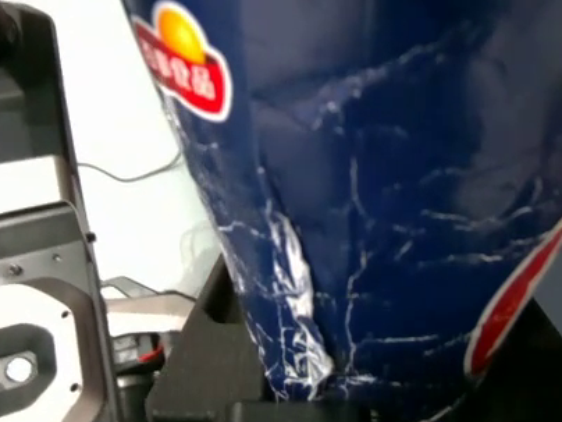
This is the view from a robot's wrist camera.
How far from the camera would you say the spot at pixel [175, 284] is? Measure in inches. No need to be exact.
It's 46 inches away.

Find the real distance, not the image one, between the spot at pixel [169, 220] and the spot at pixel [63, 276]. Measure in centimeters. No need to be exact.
Approximately 84 centimeters.

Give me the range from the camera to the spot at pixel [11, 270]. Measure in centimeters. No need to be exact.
Approximately 40 centimeters.

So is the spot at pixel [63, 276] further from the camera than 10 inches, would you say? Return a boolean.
True

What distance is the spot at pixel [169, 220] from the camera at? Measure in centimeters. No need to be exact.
Around 123 centimeters.

